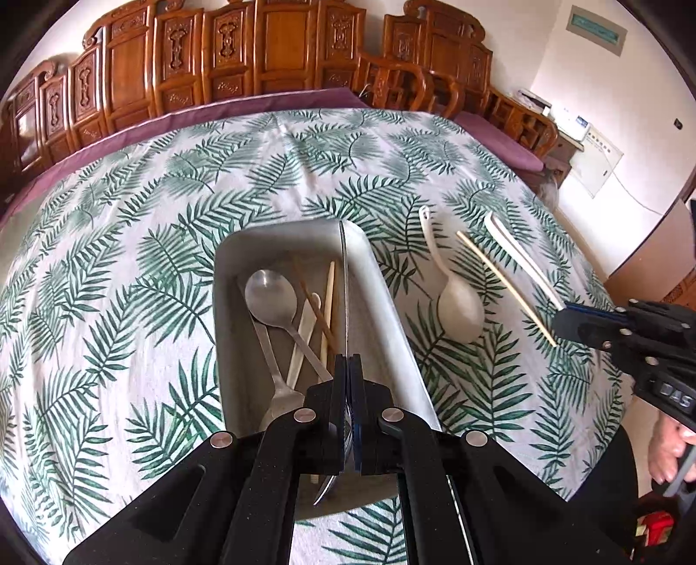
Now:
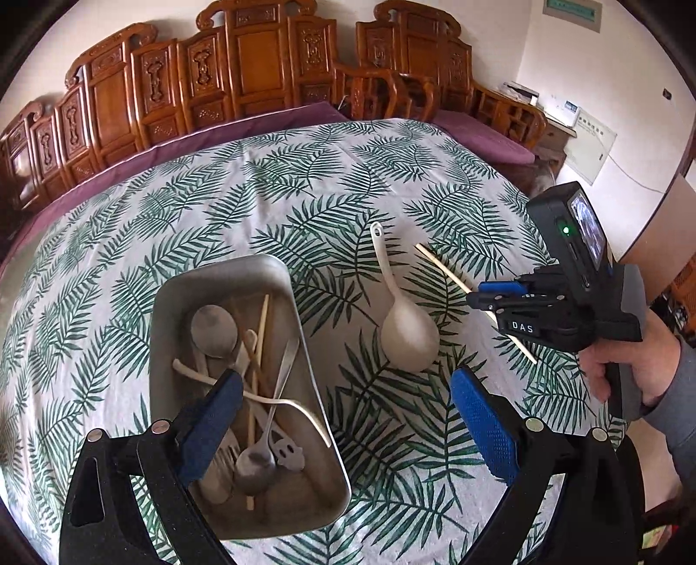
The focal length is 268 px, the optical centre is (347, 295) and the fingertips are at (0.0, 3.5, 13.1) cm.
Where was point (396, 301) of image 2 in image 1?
[450, 279]
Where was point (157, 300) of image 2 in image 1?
[215, 254]
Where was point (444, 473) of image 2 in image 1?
[491, 436]
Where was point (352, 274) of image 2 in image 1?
[405, 250]
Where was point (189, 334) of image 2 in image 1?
[242, 298]
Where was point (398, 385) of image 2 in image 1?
[452, 354]
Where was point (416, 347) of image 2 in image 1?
[470, 319]
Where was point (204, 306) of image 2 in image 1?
[259, 269]
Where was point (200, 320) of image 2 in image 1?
[255, 284]
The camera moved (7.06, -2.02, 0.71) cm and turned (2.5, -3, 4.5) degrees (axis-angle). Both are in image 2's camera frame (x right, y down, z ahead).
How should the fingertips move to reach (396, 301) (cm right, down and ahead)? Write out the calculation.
Same point in image 1: (450, 279)
Lens distortion: too large to triangulate
Depth by eye ≈ 24.2 cm
Right of the camera = (x - centre x) · depth / focal length = (396 - 347) · 24.2 / 268 = 4.4 cm
Down from the camera = (y - centre y) · depth / focal length = (301 - 295) · 24.2 / 268 = 0.5 cm
From the fingertips = (right, down, depth) - fingertips = (4.4, 0.5, 24.2) - (0.0, 3.5, 13.1) = (4.4, -3.0, 11.1) cm
Between the fingers? no
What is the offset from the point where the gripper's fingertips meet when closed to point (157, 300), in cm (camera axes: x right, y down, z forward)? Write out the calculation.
Same point in image 1: (215, 254)
Lens distortion: too large to triangulate
Depth by eye ≈ 18.6 cm
Right of the camera ≈ -16.1 cm
Down from the camera ≈ 0.3 cm
From the fingertips = (right, down, depth) - fingertips = (-16.1, 0.3, 18.6) - (0.0, 3.5, 13.1) = (-16.1, -3.2, 5.5) cm
Between the fingers? no
